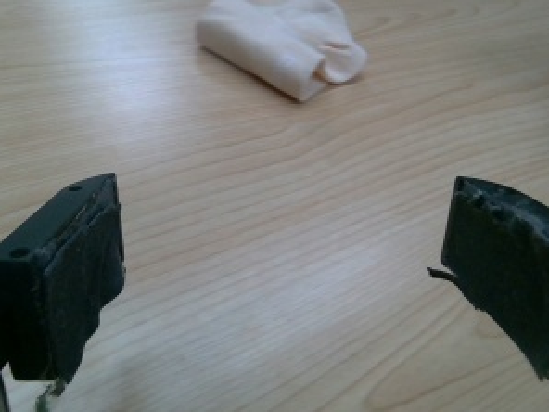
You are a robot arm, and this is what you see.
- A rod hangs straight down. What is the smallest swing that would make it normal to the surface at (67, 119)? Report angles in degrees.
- 0 deg
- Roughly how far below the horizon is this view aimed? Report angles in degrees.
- 50 deg
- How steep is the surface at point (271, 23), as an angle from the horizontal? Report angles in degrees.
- 6 deg
